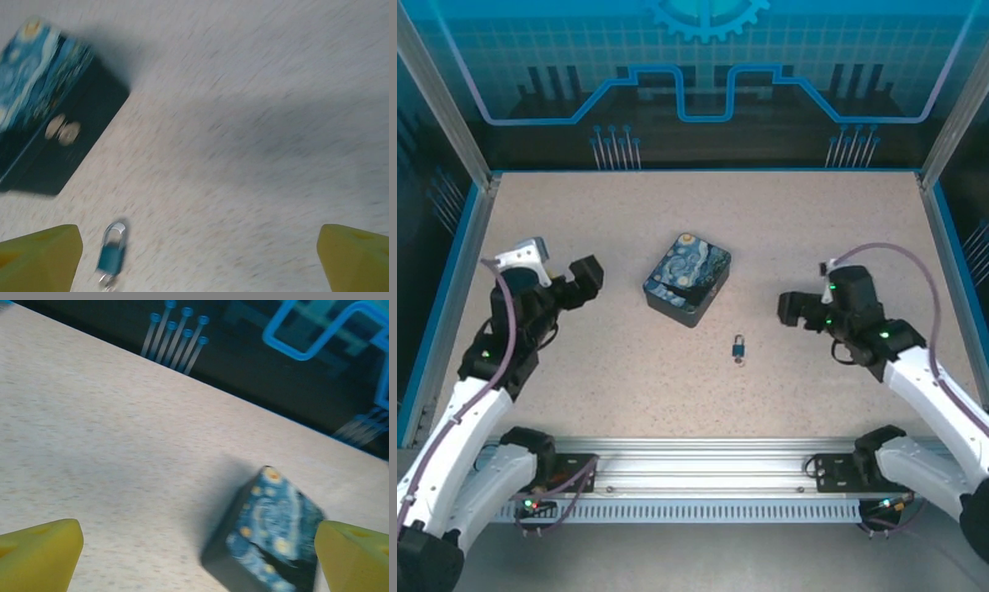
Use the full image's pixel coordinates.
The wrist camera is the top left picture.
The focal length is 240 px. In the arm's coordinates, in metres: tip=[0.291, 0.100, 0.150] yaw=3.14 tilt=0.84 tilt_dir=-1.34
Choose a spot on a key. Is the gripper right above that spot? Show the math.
Key: pixel (105, 280)
Where the gripper would land: (236, 235)
Gap right in the picture ≈ -0.135 m
Gap up in the picture ≈ -0.042 m
Picture right, in the arm's axes = (cos(yaw), sin(yaw)) = (cos(3.14), sin(3.14)) = (-1.000, 0.002)
Picture up, in the arm's axes = (-sin(yaw), cos(yaw)) = (-0.002, -1.000)
Move = gap right * picture right + gap up * picture up = -0.135 * (-1.000, 0.002) + (-0.042) * (-0.002, -1.000) = (0.135, 0.042) m
Goal = tip + move = (0.291, 0.100) + (0.135, 0.042) = (0.426, 0.142) m
Distance to move = sqrt(0.135^2 + 0.042^2) = 0.141 m
Lined up (within 0.02 m)? 0.141 >= 0.02, so no
